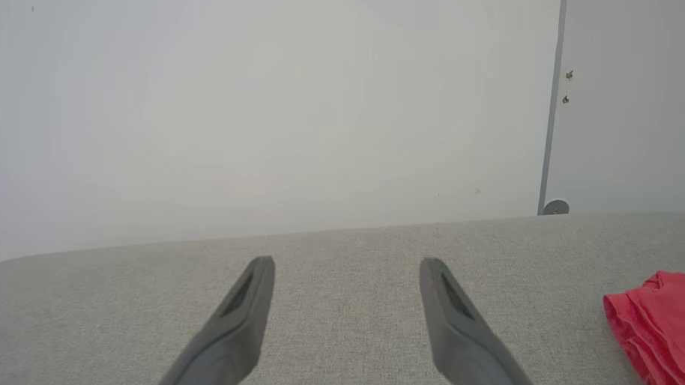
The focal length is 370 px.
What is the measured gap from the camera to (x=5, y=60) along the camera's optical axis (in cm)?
60.0

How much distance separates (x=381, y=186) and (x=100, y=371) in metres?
0.477

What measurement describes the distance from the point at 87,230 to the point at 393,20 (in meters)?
0.710

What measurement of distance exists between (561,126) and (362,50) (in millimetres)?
337

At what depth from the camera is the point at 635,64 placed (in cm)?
53.0

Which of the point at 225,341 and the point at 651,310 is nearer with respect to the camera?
the point at 225,341

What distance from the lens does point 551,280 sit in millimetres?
320

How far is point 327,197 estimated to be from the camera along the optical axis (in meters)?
0.672

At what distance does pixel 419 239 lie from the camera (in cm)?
41.8

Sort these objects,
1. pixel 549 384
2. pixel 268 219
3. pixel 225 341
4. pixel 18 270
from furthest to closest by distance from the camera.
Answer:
pixel 268 219 > pixel 18 270 > pixel 549 384 > pixel 225 341

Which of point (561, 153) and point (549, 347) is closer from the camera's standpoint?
point (549, 347)

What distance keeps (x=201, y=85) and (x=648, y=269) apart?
24.61 inches

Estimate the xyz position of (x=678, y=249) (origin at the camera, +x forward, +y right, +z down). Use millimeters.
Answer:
(343, 325, 55)

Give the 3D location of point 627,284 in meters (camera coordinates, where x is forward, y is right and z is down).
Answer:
(0.305, 0.243, 0.078)

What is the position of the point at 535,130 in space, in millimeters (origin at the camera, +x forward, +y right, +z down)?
(584, 307, -98)

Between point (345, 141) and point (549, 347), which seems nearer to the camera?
point (549, 347)

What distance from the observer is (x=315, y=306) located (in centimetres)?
32.6

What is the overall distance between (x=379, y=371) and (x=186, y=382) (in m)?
0.218

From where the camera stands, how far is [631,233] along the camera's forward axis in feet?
1.234

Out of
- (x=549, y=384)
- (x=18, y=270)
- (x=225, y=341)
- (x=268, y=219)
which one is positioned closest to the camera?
(x=225, y=341)

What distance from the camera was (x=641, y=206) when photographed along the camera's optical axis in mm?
625

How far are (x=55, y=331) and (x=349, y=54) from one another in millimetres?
501

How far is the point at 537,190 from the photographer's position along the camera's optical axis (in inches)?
24.73
